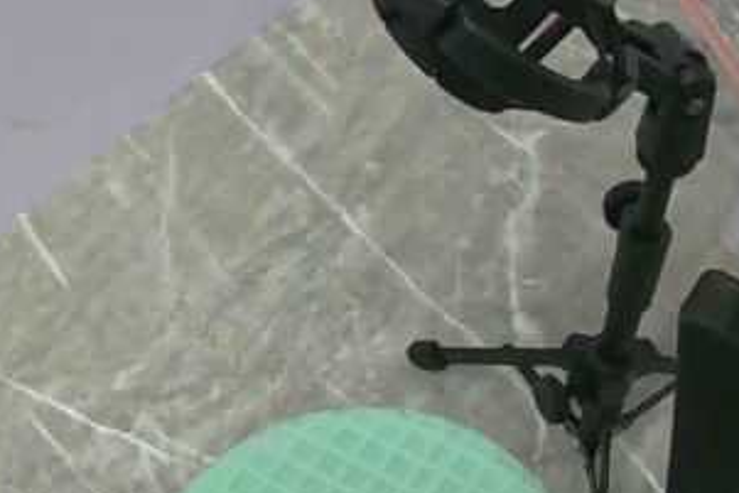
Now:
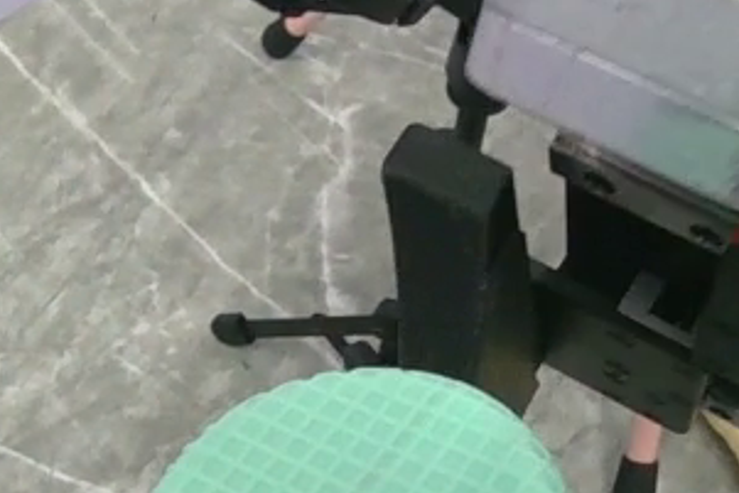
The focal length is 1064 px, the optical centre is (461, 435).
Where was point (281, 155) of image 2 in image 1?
[470, 183]
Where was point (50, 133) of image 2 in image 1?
[260, 169]
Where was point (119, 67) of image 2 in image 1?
[321, 102]
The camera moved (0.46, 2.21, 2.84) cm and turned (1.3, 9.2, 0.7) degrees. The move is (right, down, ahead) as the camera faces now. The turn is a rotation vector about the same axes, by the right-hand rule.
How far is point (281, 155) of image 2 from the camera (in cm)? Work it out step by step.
In image 1: (470, 183)
Lens distortion: small
Corrected for the turn = (470, 183) rotated by (-1.3, -9.2, -0.7) degrees = (295, 207)
Shift in y = 207 - 155 = 52 px
Pixels from centre = 207 - 435 = -228 px
Depth = (focal length × move down - pixels from centre × move ahead) / shift = (1064 × 2.21 - (-228) × 2.84) / 52 = (2351.44 - (-647.52)) / 52 = 2998.96 / 52 = 57.7 cm
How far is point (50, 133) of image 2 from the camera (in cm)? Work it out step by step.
In image 1: (260, 169)
Lens distortion: small
Corrected for the turn = (260, 169) rotated by (-1.3, -9.2, -0.7) degrees = (74, 187)
Shift in y = 187 - 133 = 54 px
Pixels from centre = 187 - 435 = -248 px
Depth = (focal length × move down - pixels from centre × move ahead) / shift = (1064 × 2.21 - (-248) × 2.84) / 54 = (2351.44 - (-704.32)) / 54 = 3055.76 / 54 = 56.6 cm
